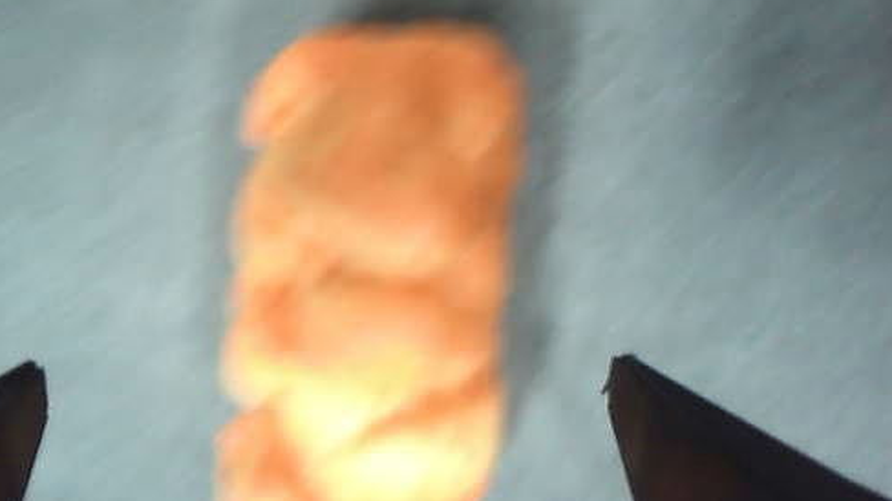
**how far in front of the tool tip is the bread at pixel (368,302), along the approach
I need it in mm. Roughly is fine. Leave out the unit.**
41

**What lateral offset do the fingertips have to make up to be aligned with the bread at pixel (368,302) in mm? Roughly is fine. Leave out the unit. Use signs: + is left.**
-7

